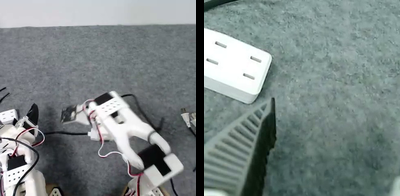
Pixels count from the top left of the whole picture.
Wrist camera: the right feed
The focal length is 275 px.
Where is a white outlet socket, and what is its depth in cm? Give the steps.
Location: (223, 61)
Opposite edges: (207, 88), (228, 36)
Apparent span = sqrt((228 - 207)**2 + (88 - 36)**2) = 56 px
Actual span ~ 3.3 cm
Distance from the camera = focal length * actual span / apparent span = 275 * 3.3 / 56 = 16.2 cm
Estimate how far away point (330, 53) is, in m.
0.21
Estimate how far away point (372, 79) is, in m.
0.21
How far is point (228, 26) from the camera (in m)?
0.19
